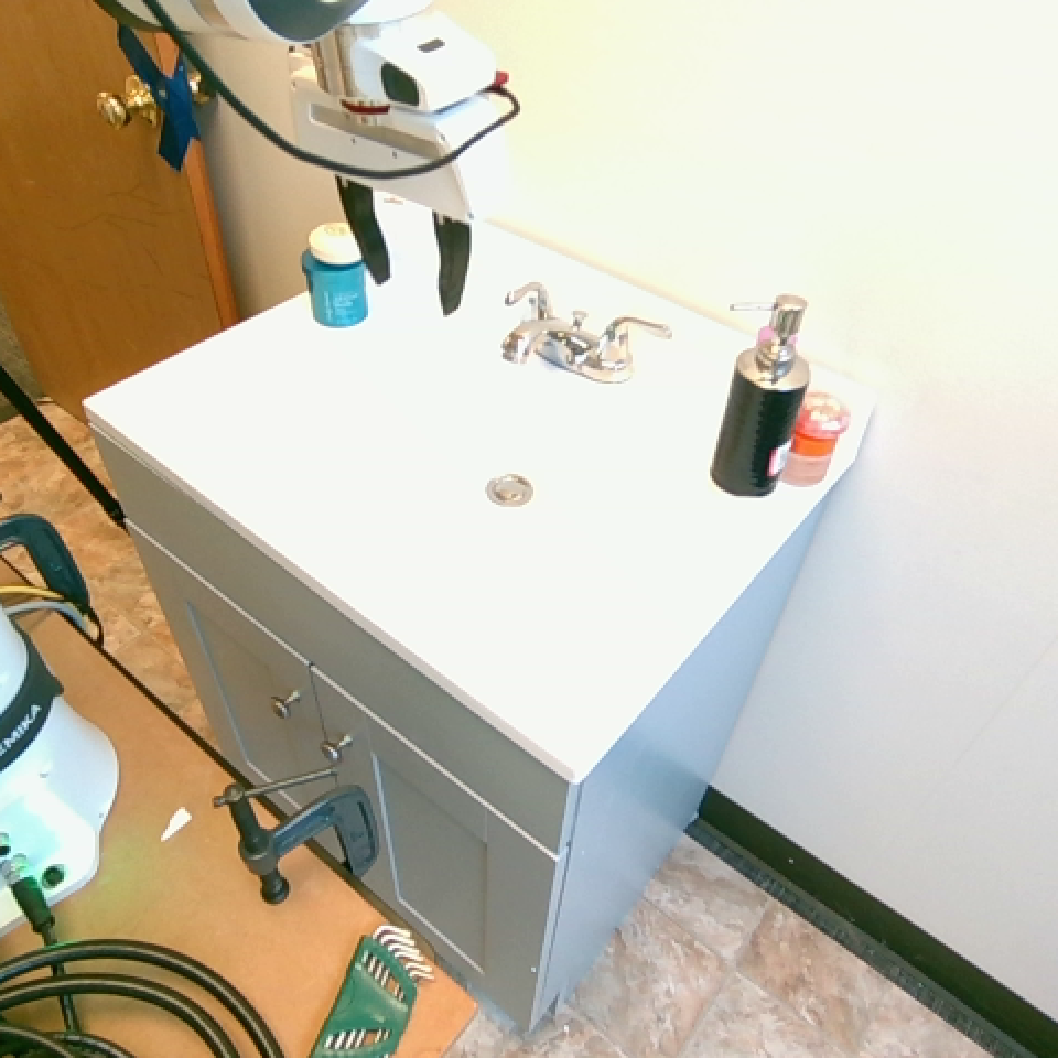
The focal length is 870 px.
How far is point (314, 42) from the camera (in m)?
0.586
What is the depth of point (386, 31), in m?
0.566
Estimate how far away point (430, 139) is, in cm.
60.1
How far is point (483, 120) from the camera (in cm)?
58.6
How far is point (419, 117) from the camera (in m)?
0.583
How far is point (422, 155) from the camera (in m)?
0.612
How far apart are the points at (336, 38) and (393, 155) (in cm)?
8.5
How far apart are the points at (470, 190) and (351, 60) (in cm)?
11.1
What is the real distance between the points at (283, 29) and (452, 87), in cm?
11.1
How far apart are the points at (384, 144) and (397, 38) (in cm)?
7.9
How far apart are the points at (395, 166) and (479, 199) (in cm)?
8.0
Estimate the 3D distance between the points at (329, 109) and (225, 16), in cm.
15.6
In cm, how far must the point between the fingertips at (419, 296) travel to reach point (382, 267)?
4.3
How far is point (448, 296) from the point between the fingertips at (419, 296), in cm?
5.4
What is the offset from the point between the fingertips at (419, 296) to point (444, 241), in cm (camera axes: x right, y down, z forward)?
2.8, -2.0, -7.9
